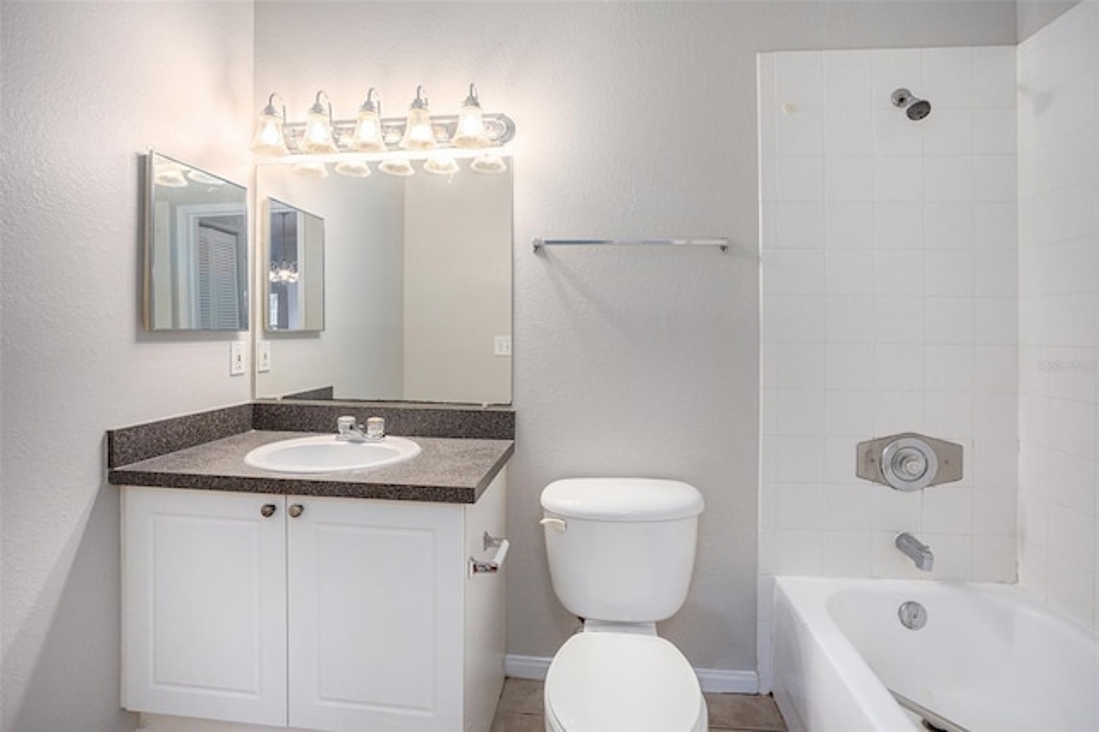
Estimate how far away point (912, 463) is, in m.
1.679
